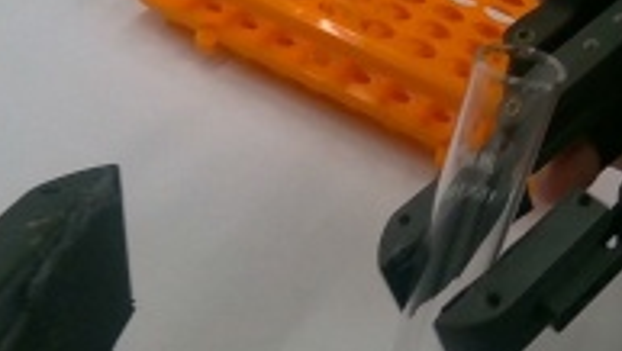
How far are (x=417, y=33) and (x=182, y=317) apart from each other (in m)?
0.178

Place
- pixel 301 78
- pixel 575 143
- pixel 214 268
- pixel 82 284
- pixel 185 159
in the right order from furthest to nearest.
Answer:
pixel 301 78 → pixel 185 159 → pixel 214 268 → pixel 575 143 → pixel 82 284

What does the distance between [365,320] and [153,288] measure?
3.20 inches

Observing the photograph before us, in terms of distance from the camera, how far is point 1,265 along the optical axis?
0.248 feet

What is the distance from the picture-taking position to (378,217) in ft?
1.017

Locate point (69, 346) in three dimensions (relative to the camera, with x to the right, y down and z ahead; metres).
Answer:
(-0.029, 0.020, 0.083)

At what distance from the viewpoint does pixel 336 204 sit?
1.017ft

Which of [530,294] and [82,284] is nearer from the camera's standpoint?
[82,284]

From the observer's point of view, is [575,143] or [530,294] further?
[575,143]

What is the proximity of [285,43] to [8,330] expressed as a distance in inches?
11.94

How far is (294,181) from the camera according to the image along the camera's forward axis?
0.315 metres

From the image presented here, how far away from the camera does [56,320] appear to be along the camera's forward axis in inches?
3.15

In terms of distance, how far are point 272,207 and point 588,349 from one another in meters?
0.143

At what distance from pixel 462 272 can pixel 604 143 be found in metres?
0.073

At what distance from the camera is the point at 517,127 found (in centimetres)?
12.3

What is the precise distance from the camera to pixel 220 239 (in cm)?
28.2

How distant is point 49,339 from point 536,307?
0.090m

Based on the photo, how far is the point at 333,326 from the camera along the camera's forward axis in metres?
0.263

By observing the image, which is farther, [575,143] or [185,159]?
[185,159]

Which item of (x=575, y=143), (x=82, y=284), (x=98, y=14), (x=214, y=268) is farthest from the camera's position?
(x=98, y=14)

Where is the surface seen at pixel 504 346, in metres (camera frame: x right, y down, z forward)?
(0.037, 0.033, 0.131)

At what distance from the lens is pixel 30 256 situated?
78 millimetres

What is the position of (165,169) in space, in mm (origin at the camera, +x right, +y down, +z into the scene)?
(-62, -3, 304)
